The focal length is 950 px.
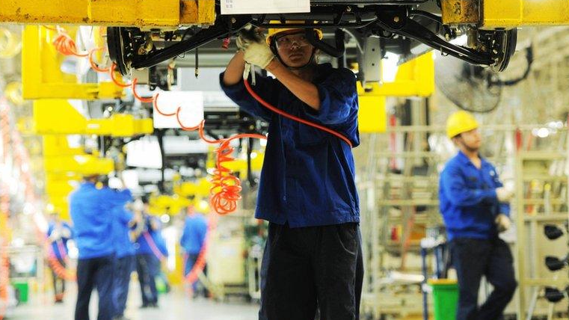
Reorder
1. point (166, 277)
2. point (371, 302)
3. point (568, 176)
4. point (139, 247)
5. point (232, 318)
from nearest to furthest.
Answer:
point (568, 176)
point (371, 302)
point (232, 318)
point (139, 247)
point (166, 277)

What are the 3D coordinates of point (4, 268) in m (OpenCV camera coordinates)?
(-3.41, 1.33, 11.63)

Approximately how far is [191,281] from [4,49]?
9.11 meters

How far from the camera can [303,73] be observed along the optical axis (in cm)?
368

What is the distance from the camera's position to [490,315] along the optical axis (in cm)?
667

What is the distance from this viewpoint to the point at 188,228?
1813 cm

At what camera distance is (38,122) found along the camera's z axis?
22.9 ft

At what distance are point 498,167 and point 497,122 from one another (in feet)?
28.5

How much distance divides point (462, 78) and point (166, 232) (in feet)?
84.7

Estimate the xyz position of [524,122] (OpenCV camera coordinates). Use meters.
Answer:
(4.20, -0.66, 16.69)

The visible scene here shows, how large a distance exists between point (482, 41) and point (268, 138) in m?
0.90

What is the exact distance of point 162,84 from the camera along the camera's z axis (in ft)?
18.2

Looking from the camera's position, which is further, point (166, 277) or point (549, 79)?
point (166, 277)

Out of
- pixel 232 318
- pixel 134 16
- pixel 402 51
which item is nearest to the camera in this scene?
pixel 134 16

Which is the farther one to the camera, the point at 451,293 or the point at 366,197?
the point at 366,197

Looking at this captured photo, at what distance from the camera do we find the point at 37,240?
2886 cm

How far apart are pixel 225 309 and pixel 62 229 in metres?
7.28

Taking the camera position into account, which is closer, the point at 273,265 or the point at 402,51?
the point at 273,265

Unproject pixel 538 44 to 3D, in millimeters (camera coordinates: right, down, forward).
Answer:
(4742, -2155, 17808)

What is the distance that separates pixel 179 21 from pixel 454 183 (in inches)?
157

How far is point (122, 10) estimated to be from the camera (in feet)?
10.3

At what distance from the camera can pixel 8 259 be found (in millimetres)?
15148

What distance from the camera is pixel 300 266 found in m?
3.57
